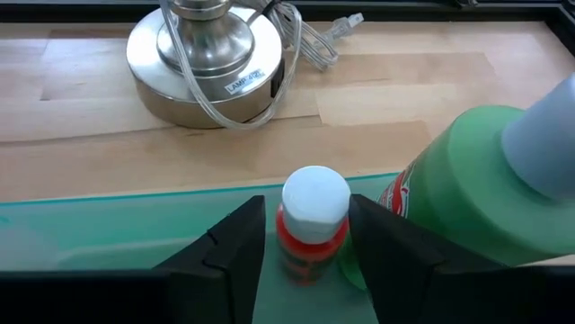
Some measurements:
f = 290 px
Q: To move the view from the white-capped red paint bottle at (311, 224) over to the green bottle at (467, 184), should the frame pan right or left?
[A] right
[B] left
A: [A]
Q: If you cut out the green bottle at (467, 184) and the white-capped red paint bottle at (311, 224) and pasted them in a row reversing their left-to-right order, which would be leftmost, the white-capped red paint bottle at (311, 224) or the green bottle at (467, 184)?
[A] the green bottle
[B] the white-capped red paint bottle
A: [A]
